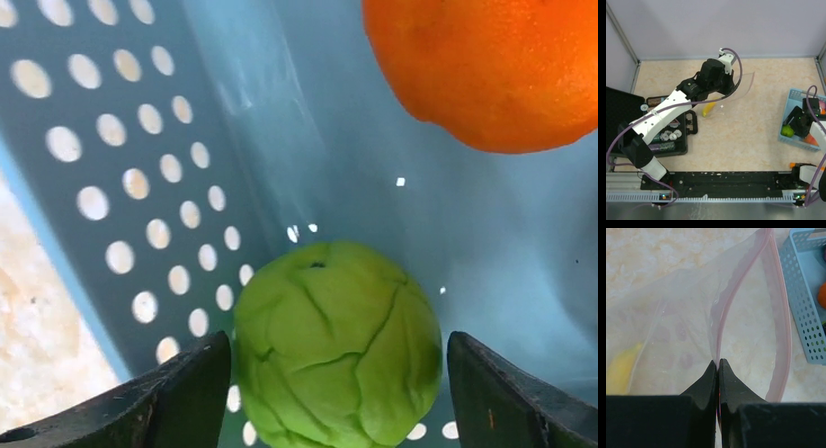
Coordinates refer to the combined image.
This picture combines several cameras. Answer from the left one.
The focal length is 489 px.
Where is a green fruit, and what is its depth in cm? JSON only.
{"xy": [338, 372], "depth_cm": 12.8}
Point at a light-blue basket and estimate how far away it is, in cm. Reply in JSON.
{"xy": [157, 169], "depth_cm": 13.6}
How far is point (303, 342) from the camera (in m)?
0.129
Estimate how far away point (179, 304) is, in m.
0.139
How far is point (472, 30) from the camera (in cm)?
9.1
